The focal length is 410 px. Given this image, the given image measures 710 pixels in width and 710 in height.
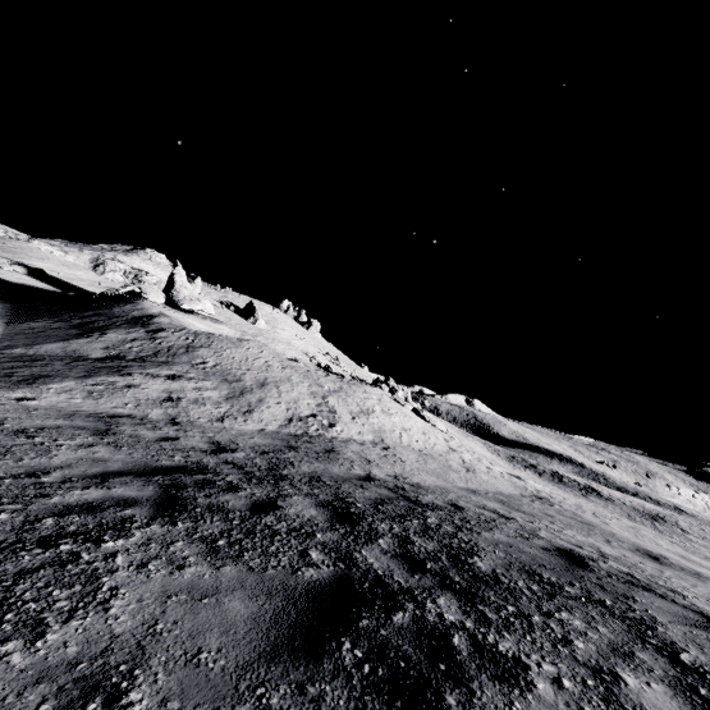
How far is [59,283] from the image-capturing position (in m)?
32.7

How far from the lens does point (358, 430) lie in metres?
15.2

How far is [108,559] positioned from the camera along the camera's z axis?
309 cm

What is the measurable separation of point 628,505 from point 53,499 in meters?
73.8

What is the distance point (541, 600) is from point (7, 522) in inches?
185

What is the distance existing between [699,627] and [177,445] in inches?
309

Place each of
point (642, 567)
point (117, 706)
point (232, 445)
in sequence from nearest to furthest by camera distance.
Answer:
point (117, 706), point (642, 567), point (232, 445)

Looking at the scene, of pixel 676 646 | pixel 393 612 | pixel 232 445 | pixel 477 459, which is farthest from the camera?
pixel 477 459

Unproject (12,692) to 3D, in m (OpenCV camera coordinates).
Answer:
(-1.47, 1.45, 1.77)

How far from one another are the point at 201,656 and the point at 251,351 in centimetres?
1849

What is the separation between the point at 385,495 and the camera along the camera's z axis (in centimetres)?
713

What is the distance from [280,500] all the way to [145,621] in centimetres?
320

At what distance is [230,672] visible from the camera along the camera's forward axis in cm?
212

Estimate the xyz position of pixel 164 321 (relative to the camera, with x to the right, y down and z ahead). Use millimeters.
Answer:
(-9334, -1606, 20081)

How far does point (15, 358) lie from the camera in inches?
476

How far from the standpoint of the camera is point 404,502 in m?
6.90

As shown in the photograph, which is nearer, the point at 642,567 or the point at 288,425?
the point at 642,567

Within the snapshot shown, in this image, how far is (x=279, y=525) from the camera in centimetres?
457

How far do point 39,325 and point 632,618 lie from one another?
2044 cm

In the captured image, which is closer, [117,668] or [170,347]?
[117,668]

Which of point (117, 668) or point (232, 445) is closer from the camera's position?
point (117, 668)

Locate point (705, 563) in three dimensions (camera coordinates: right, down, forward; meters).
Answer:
(10.47, 6.24, 12.22)

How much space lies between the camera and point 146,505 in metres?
4.44
